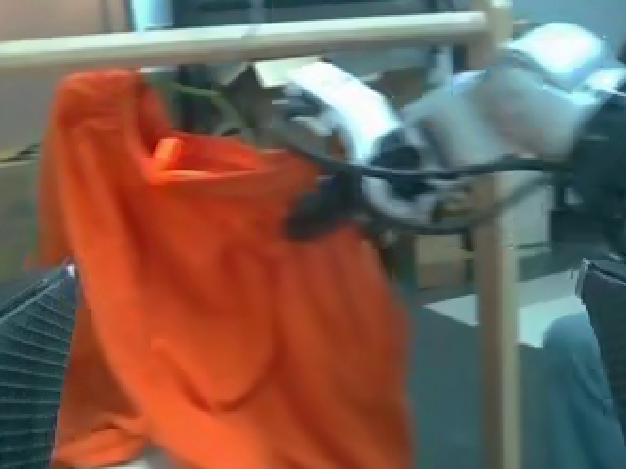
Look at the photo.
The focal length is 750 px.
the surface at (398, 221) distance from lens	19.2in
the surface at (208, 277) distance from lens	21.3in
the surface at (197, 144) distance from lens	21.4in
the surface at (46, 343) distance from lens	3.5in
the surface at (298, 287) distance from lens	21.0in
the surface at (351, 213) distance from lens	19.8in
